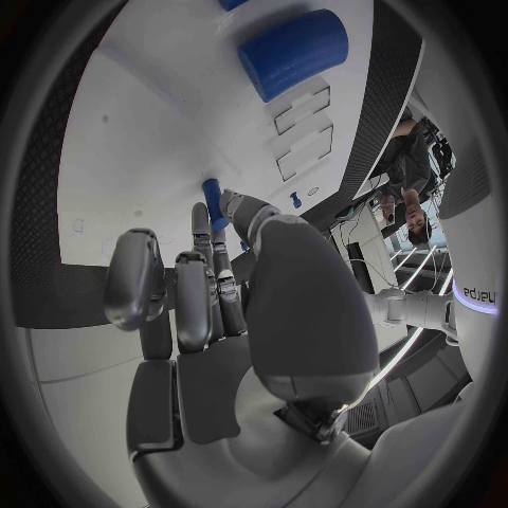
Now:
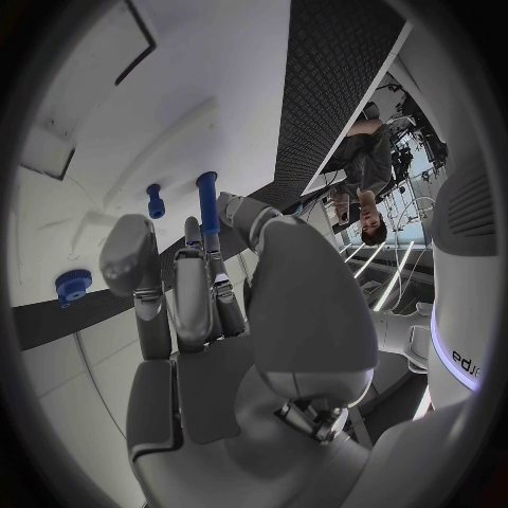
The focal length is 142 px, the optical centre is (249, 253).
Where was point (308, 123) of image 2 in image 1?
[359, 154]
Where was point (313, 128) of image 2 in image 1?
[362, 155]
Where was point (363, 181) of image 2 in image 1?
[405, 180]
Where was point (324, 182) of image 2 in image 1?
[370, 186]
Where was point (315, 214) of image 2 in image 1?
[365, 217]
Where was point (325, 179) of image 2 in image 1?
[371, 183]
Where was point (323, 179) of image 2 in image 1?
[369, 183]
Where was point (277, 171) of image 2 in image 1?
[341, 183]
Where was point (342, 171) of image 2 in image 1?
[385, 174]
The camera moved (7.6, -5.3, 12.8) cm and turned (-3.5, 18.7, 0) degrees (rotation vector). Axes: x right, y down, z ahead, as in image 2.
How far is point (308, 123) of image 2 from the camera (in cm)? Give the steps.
In image 1: (359, 154)
Lens distortion: too large to triangulate
Depth ≈ 13.1 cm
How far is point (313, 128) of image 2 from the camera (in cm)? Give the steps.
In image 1: (362, 155)
Lens distortion: too large to triangulate
Depth ≈ 14.2 cm
